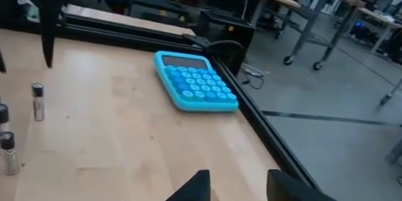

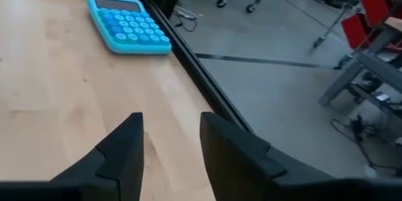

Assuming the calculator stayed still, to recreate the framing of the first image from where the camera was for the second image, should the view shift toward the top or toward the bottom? toward the top
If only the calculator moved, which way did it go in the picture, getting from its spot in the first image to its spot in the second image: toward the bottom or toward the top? toward the top
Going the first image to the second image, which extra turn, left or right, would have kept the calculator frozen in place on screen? left
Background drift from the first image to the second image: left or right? left
